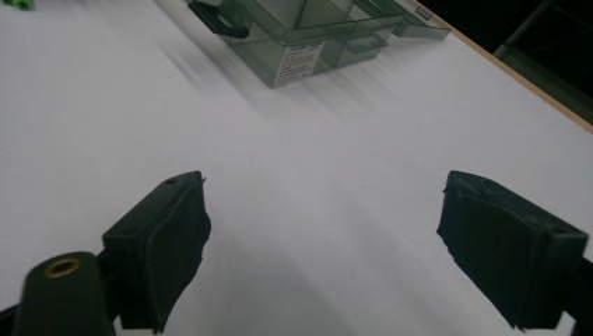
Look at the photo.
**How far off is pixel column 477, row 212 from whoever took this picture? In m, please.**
about 0.078 m

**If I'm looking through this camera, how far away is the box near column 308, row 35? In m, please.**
about 0.176 m

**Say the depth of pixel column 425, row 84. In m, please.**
about 0.270 m

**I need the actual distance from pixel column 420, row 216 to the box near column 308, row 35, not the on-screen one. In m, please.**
about 0.121 m

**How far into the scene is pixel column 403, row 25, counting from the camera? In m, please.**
about 0.248 m

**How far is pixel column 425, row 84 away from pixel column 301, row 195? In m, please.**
about 0.185 m

